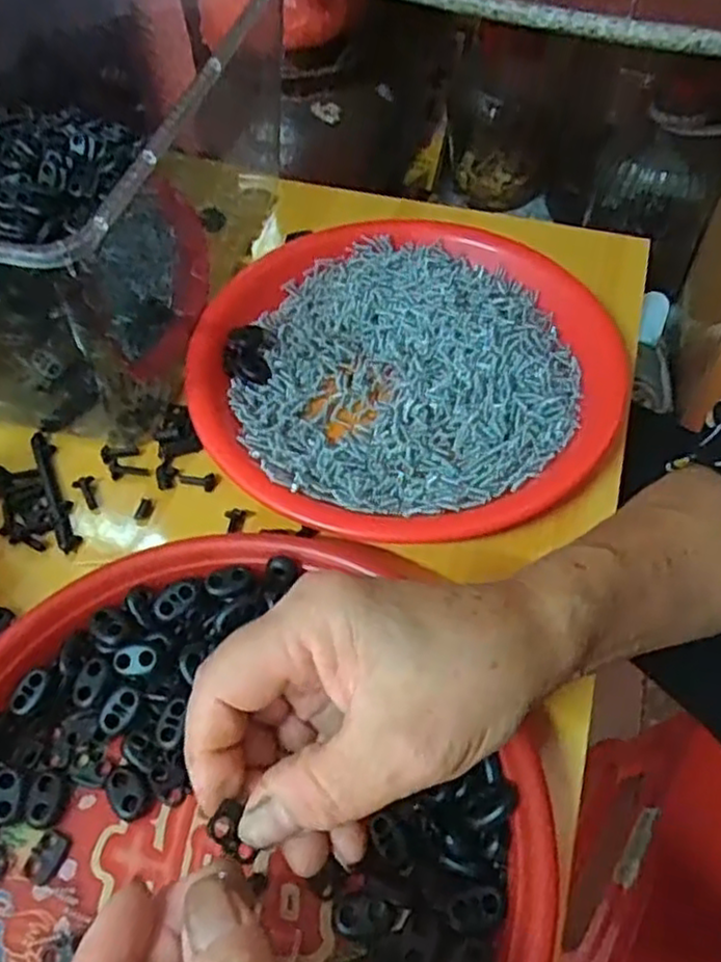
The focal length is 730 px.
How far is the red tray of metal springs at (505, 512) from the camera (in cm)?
40.0
